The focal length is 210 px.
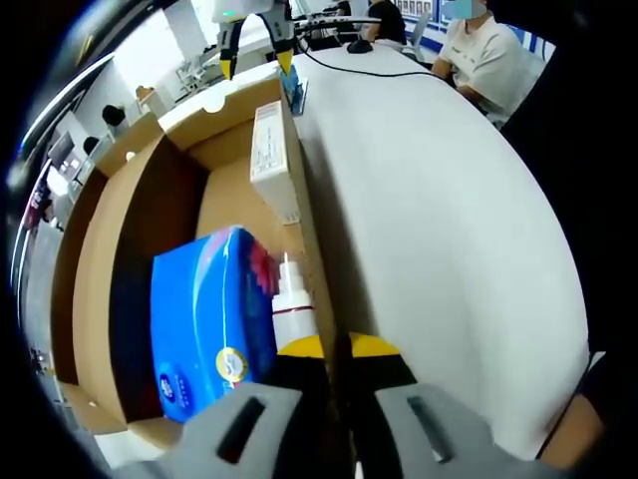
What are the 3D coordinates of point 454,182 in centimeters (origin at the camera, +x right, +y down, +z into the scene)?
(13.3, -6.3, 19.0)

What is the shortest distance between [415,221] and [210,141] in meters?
0.245

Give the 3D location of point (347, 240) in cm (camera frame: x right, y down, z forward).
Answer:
(1.5, -0.1, 17.7)

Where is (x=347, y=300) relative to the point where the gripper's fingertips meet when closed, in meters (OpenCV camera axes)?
(0.016, -0.005, 0.032)

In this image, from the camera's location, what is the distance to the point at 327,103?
0.918 ft

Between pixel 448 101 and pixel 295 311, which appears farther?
pixel 448 101

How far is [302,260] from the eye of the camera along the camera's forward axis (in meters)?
0.174

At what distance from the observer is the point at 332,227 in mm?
185

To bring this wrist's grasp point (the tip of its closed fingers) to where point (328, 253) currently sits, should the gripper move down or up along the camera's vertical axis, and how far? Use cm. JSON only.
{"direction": "up", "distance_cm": 4.0}

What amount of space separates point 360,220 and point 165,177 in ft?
0.697

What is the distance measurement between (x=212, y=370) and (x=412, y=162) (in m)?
0.253

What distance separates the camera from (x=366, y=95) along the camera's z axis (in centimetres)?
28.1

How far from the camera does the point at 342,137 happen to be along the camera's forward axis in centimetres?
23.6

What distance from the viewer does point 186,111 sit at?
401mm

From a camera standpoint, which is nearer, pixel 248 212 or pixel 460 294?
pixel 460 294

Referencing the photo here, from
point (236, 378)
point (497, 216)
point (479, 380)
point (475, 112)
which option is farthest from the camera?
point (475, 112)

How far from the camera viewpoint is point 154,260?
0.435 ft

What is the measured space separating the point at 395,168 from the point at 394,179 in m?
0.016

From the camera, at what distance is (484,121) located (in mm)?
236

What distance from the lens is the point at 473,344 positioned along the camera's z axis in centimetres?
12.5

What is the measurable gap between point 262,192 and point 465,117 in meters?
0.325

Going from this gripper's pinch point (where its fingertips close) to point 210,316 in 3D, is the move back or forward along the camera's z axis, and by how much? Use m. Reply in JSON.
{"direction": "back", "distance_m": 0.021}

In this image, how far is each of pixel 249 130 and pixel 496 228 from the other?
29.1 cm

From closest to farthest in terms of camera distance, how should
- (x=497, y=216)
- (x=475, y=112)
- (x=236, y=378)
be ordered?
1. (x=236, y=378)
2. (x=497, y=216)
3. (x=475, y=112)

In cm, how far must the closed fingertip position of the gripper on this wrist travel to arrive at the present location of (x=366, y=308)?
4.1

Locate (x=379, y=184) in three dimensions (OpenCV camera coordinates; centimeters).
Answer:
(4.9, -5.6, 19.8)

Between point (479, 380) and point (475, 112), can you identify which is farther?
point (475, 112)
